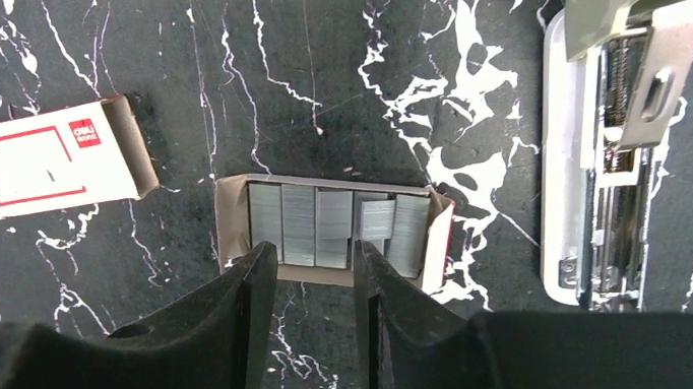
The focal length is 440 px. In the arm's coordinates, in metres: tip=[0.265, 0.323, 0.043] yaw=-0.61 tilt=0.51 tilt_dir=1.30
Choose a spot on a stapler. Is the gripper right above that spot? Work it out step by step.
Stapler: at (652, 1)
Spot straight below the gripper: (323, 225)
Offset right in the picture: about 0.077 m
Offset up in the picture: about 0.077 m
Picture right, in the arm's axes = (cos(yaw), sin(yaw)) = (cos(-0.61), sin(-0.61)) = (0.820, -0.573)
Picture up, in the arm's axes = (-sin(yaw), cos(yaw)) = (0.573, 0.820)
Move = offset right * picture right + offset up * picture up = 0.077 * (0.820, -0.573) + 0.077 * (0.573, 0.820) = (0.107, 0.019) m
Goal = tip + move = (0.265, 0.323) + (0.107, 0.019) = (0.372, 0.342) m
Distance to move = sqrt(0.107^2 + 0.019^2) = 0.109 m
Lined up (within 0.02 m)? 0.109 >= 0.02, so no
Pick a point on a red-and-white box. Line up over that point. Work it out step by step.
Red-and-white box: at (63, 158)
Spot straight below the gripper: (323, 225)
Offset right in the picture: about -0.095 m
Offset up in the picture: about 0.025 m
Picture right, in the arm's axes = (cos(yaw), sin(yaw)) = (cos(-0.61), sin(-0.61)) = (0.820, -0.573)
Picture up, in the arm's axes = (-sin(yaw), cos(yaw)) = (0.573, 0.820)
Move = offset right * picture right + offset up * picture up = -0.095 * (0.820, -0.573) + 0.025 * (0.573, 0.820) = (-0.064, 0.075) m
Goal = tip + move = (0.265, 0.323) + (-0.064, 0.075) = (0.201, 0.398) m
Distance to move = sqrt((-0.064)^2 + 0.075^2) = 0.099 m
Lined up to begin with (within 0.02 m)? 0.099 >= 0.02, so no
